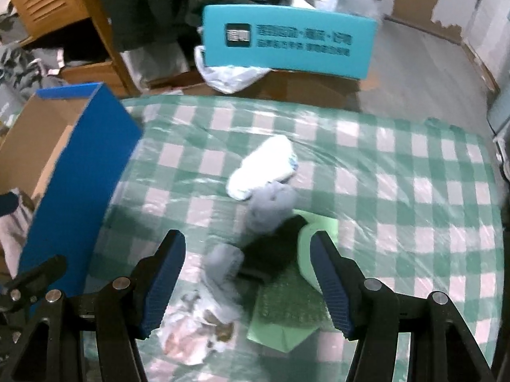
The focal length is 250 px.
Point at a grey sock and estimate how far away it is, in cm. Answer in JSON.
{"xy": [272, 204], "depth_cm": 25.4}
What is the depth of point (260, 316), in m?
0.236
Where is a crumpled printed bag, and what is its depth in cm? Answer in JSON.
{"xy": [194, 331], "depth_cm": 20.6}
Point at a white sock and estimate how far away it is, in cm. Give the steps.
Pixel: (265, 167)
Opposite edges: (232, 198), (293, 146)
Size in the image = √((293 − 232)² + (198 − 146)²) = 80 px
Real size ≈ 9.5 cm
Distance = focal length × real size ÷ size in the image = 250 × 9.5 ÷ 80 = 29.7 cm
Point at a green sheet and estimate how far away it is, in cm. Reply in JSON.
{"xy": [286, 319], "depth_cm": 23.2}
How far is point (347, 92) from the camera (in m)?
0.537
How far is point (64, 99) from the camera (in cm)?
30.0
